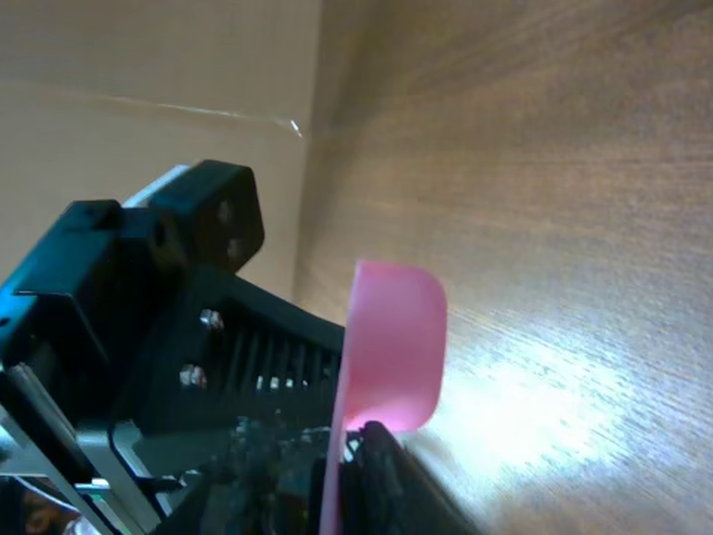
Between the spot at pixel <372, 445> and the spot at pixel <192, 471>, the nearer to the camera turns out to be the spot at pixel <372, 445>.
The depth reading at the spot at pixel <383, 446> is 80mm.
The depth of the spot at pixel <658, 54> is 228mm.
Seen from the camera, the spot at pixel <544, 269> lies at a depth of 288mm.
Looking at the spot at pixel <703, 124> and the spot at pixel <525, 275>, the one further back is the spot at pixel <525, 275>.
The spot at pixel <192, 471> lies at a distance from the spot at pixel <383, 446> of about 68mm.
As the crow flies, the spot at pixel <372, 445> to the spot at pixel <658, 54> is 235mm.
